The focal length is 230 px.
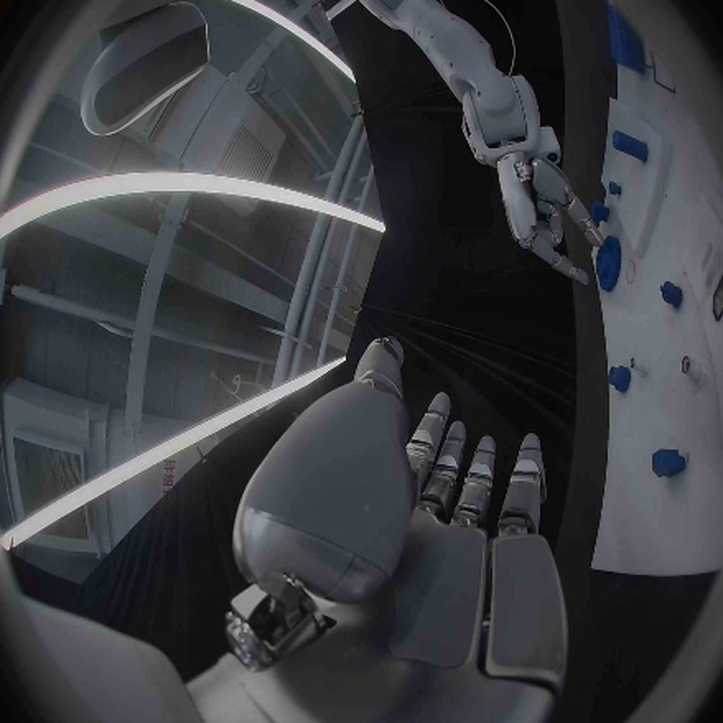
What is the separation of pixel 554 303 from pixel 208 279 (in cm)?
265.6

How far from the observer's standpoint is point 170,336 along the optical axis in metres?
1.698

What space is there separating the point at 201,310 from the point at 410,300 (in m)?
2.009

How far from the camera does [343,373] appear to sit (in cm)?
154.3

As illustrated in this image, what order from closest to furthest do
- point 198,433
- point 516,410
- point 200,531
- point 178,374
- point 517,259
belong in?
point 200,531
point 516,410
point 517,259
point 198,433
point 178,374

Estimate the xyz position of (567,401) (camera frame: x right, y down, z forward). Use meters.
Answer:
(0.906, 0.127, 0.710)

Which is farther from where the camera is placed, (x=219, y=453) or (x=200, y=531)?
(x=219, y=453)

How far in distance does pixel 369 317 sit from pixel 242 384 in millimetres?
1714

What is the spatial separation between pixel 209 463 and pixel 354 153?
350.6 cm

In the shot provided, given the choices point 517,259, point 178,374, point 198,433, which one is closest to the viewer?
point 517,259

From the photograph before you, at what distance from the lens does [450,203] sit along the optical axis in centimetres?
115.4

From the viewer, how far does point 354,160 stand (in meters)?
2.764

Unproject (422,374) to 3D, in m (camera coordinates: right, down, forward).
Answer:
(0.313, 0.052, 1.110)

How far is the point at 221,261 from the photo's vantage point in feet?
6.414

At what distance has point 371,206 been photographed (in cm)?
307.9

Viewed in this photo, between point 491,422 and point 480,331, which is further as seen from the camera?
point 480,331

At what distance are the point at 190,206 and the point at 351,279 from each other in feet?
7.091

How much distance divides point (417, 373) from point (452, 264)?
2.065ft

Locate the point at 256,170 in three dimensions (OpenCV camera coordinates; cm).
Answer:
(-118.6, -172.9, 200.2)

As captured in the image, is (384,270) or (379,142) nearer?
(379,142)

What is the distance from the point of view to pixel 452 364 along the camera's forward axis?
1059 mm

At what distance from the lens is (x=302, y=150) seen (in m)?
2.391

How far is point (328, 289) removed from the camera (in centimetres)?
275.9
